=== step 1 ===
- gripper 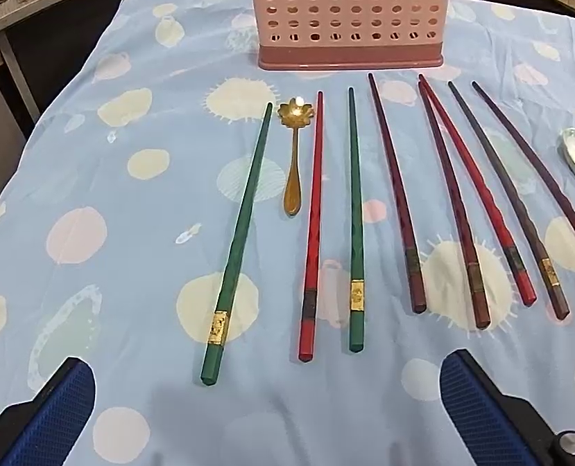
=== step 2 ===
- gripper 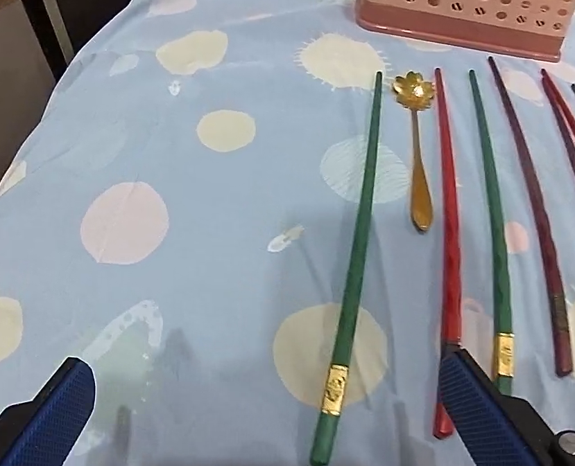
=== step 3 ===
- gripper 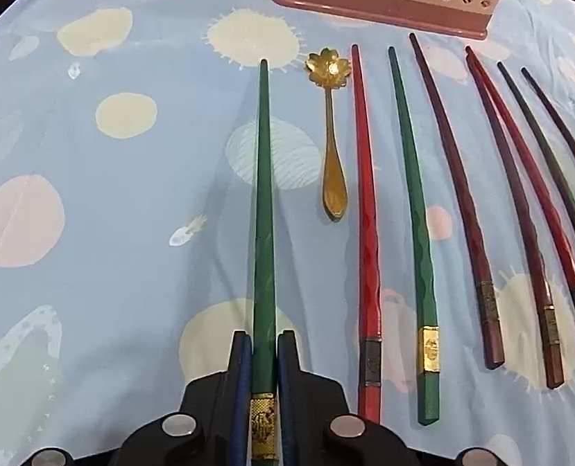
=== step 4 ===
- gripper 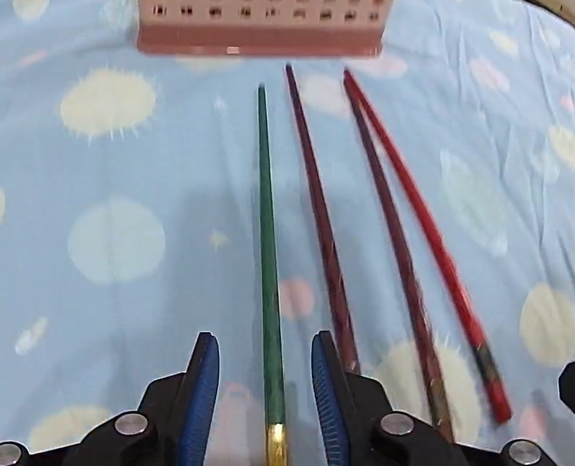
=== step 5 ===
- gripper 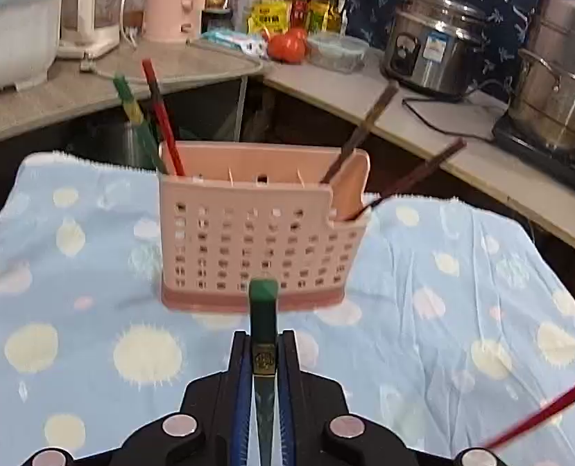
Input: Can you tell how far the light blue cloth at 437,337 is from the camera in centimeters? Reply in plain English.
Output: The light blue cloth at 437,337 sits about 41.1 centimeters away.
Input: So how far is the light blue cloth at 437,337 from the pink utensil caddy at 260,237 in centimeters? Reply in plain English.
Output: Roughly 21.2 centimeters.
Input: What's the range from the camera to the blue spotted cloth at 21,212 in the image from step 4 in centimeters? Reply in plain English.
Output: Maybe 18.5 centimeters.
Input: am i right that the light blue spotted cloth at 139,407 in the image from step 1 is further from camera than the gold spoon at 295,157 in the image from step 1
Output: No
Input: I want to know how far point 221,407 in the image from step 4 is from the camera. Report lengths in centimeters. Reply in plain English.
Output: That's 15.6 centimeters.
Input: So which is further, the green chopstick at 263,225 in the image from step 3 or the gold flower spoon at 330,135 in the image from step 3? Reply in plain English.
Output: The gold flower spoon is the more distant one.
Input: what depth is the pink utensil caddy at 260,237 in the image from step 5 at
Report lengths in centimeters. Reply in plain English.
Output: The pink utensil caddy at 260,237 in the image from step 5 sits about 35.3 centimeters away.
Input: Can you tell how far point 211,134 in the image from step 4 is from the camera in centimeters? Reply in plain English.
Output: That's 23.2 centimeters.
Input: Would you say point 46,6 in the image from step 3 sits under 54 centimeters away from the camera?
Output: Yes
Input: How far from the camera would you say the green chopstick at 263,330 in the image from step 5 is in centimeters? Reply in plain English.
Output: Roughly 11.5 centimeters from the viewpoint.
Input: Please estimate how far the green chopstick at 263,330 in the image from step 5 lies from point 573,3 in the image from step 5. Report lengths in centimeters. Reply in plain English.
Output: It's about 88.9 centimeters.
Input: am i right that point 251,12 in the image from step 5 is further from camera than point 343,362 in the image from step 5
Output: Yes
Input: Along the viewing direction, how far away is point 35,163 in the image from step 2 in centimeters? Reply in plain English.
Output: The depth is 22.5 centimeters.
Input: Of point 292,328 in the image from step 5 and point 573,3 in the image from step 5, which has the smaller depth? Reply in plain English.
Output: Point 292,328 in the image from step 5 is in front.
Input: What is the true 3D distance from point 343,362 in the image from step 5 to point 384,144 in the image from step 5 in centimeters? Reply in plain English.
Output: It's about 58.8 centimeters.
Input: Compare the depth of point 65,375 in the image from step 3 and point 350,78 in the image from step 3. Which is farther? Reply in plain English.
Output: That would be point 350,78 in the image from step 3.
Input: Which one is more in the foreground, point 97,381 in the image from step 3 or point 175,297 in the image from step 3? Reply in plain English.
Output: Point 97,381 in the image from step 3.
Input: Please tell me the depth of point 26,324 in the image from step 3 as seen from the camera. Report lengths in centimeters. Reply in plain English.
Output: Point 26,324 in the image from step 3 sits about 14.4 centimeters away.
